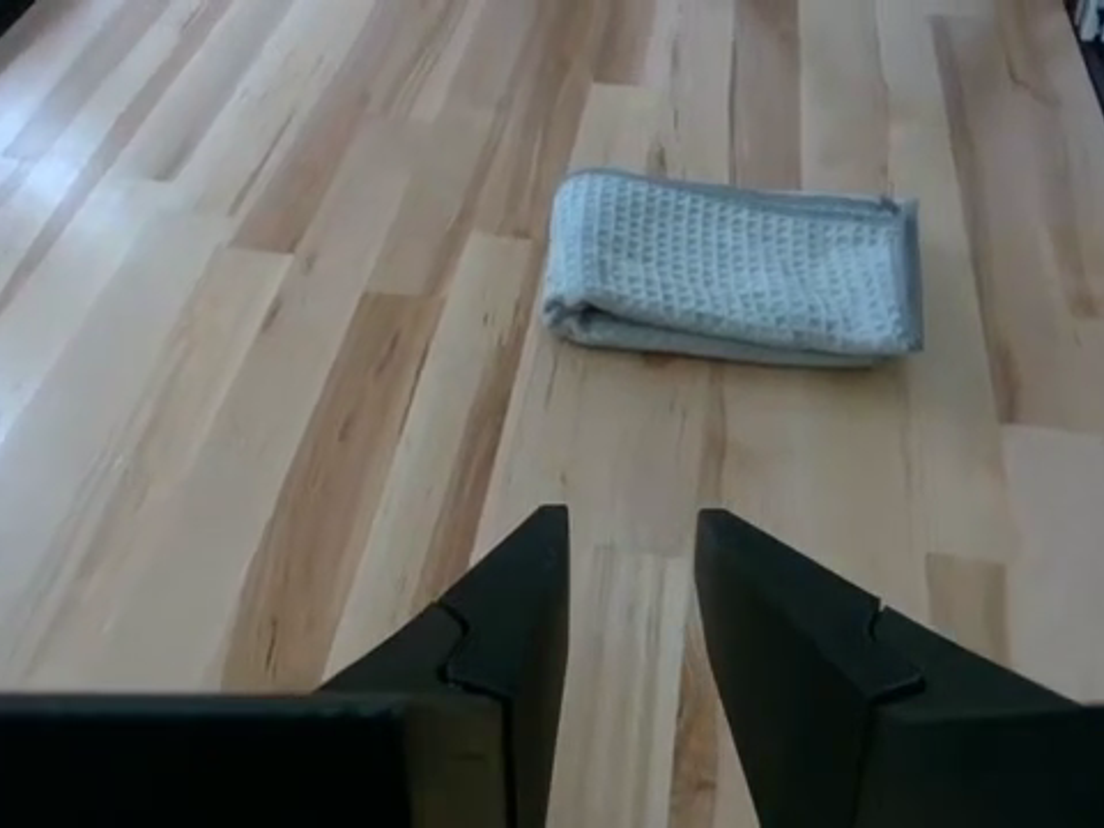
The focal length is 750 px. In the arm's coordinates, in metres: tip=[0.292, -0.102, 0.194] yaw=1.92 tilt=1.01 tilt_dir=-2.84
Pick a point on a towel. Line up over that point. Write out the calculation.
Towel: pixel (734, 263)
Where the gripper would land: (552, 816)
Offset right in the picture ≈ 0.096 m
Offset up in the picture ≈ 0.267 m
Picture right, in the arm's axes = (cos(yaw), sin(yaw)) = (cos(1.92), sin(1.92)) = (-0.342, 0.940)
Picture up, in the arm's axes = (-sin(yaw), cos(yaw)) = (-0.940, -0.342)
Move = offset right × picture right + offset up × picture up = 0.096 × (-0.342, 0.940) + 0.267 × (-0.940, -0.342) = (-0.284, -0.001) m
Goal = tip + move = (0.292, -0.102) + (-0.284, -0.001) = (0.008, -0.103) m
Distance to move = √((-0.284)² + (-0.001)²) = 0.284 m
Lined up before moving (within 0.02 m)? 0.284 ≥ 0.02, so no
